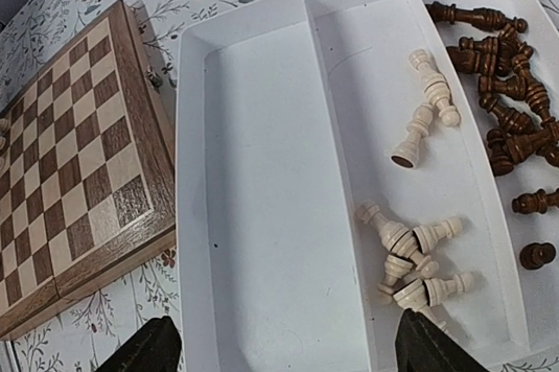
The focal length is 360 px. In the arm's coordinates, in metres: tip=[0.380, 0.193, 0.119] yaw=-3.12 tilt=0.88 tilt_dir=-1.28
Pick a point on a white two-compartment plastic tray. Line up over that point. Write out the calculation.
White two-compartment plastic tray: at (301, 87)
Spot straight below the gripper: (344, 312)
Gap right in the image ≈ -0.020 m
Gap up in the image ≈ 0.155 m
Image right, in the arm's axes = (cos(yaw), sin(yaw)) = (cos(-3.12), sin(-3.12)) = (-1.000, -0.022)
Image up, in the arm's axes = (-sin(yaw), cos(yaw)) = (0.022, -1.000)
Move = gap right * image right + gap up * image up = -0.020 * (-1.000, -0.022) + 0.155 * (0.022, -1.000) = (0.023, -0.155) m
Goal = tip + move = (0.380, 0.193) + (0.023, -0.155) = (0.403, 0.038) m
Distance to move = sqrt(0.023^2 + (-0.155)^2) = 0.157 m
Lined up to begin with (within 0.02 m)? 0.157 >= 0.02, so no
